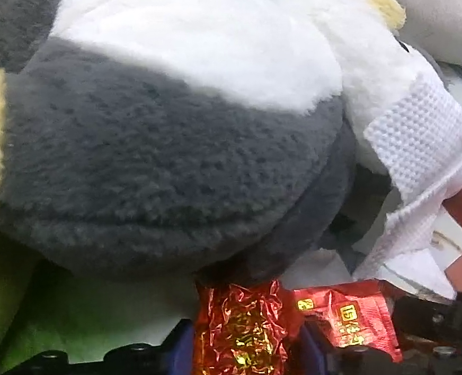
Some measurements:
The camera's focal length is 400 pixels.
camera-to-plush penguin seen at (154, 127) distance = 10.4 cm
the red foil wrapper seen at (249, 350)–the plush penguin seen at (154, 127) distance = 9.7 cm
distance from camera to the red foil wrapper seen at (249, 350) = 15.0 cm
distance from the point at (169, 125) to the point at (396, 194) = 12.6 cm
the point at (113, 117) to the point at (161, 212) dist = 2.8 cm
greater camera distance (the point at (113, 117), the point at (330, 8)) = the point at (330, 8)
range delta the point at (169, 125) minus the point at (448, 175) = -10.6 cm
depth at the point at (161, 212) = 10.6 cm
